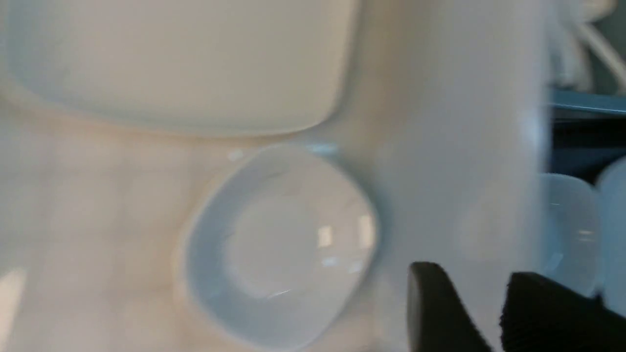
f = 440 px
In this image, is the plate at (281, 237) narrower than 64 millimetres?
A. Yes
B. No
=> B
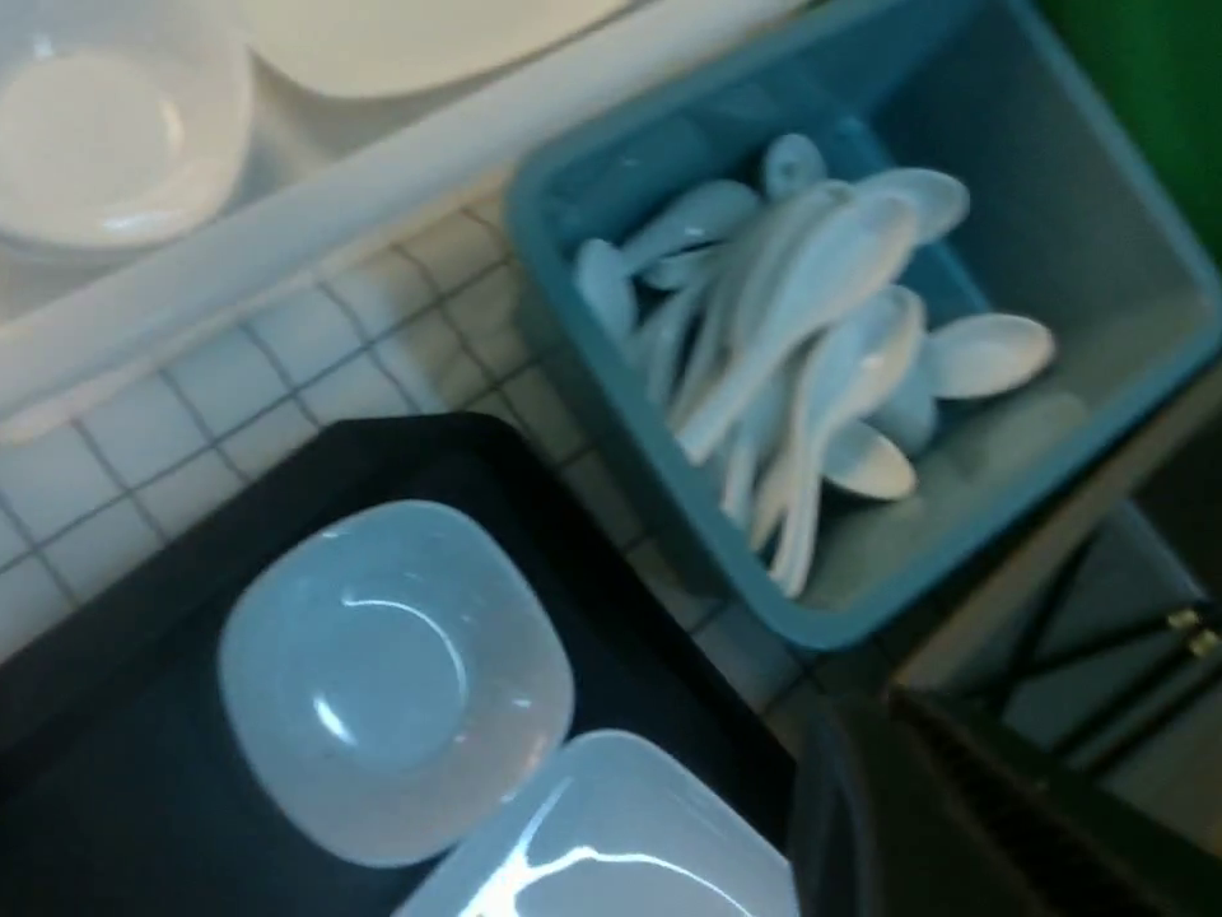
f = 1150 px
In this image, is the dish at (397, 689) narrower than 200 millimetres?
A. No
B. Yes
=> B
